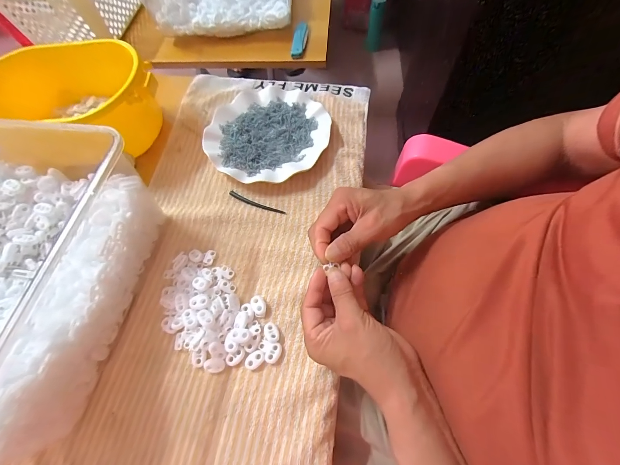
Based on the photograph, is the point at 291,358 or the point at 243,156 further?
the point at 243,156

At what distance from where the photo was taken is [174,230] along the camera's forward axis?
0.382 m

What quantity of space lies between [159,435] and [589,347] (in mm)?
371

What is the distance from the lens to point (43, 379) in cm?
23.0

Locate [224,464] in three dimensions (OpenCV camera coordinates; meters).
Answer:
(-0.082, 0.222, 0.272)

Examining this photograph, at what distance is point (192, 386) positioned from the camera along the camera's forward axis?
11.83 inches

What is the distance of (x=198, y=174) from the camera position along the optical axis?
16.64 inches

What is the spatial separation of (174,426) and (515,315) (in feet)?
1.096

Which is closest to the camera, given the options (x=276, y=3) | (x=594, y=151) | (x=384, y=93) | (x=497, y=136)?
(x=594, y=151)

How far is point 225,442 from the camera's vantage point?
0.279 metres

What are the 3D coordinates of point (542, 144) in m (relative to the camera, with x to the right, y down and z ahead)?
(0.261, -0.099, 0.318)

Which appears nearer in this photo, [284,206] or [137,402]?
[137,402]

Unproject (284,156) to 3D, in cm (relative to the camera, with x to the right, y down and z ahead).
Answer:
(-3.7, -11.3, 42.1)

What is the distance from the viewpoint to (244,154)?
1.356 feet

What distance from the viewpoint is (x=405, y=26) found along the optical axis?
1.345 meters

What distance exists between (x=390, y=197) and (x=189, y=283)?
25.3cm

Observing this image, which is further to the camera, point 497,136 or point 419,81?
point 419,81

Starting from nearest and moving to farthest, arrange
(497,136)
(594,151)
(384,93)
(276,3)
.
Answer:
(594,151) < (497,136) < (276,3) < (384,93)

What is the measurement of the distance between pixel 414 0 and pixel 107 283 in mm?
1602

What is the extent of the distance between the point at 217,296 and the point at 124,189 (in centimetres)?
15.6

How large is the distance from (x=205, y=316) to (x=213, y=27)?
54.4 cm

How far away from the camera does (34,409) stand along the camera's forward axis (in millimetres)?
227

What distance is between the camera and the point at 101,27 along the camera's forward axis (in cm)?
53.9
